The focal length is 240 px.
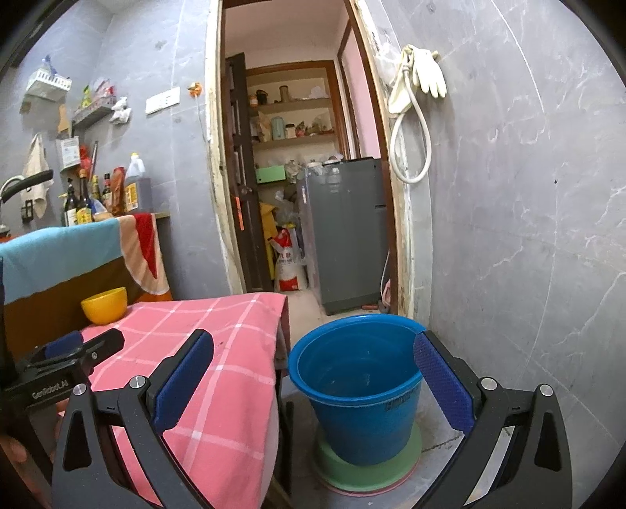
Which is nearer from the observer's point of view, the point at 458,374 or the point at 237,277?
the point at 458,374

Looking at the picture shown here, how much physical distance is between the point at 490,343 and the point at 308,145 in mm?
1972

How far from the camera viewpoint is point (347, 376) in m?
0.512

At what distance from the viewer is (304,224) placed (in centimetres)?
144.3

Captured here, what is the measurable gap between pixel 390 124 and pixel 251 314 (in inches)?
32.49

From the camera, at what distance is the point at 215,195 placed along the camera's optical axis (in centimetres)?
80.4

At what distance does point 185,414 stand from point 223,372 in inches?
2.87

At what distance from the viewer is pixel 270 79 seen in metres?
1.727

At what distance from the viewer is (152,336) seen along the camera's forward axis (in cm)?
35.5

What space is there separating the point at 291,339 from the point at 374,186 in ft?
2.911

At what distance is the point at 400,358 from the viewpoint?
1.498 feet

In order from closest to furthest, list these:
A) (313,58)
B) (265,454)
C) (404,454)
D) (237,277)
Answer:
(265,454)
(404,454)
(237,277)
(313,58)

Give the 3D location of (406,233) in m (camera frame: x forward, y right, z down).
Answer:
(0.879, 0.371, -0.107)

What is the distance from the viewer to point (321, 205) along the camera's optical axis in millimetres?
1172

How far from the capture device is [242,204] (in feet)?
5.096

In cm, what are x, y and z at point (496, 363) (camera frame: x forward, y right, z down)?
(50.2, 54.7, 30.3)

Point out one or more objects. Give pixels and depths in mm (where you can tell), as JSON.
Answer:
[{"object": "round blue plastic bucket", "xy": [364, 391], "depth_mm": 521}, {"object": "green disc", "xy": [367, 470]}]

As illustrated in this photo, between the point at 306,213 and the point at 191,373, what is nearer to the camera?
the point at 191,373
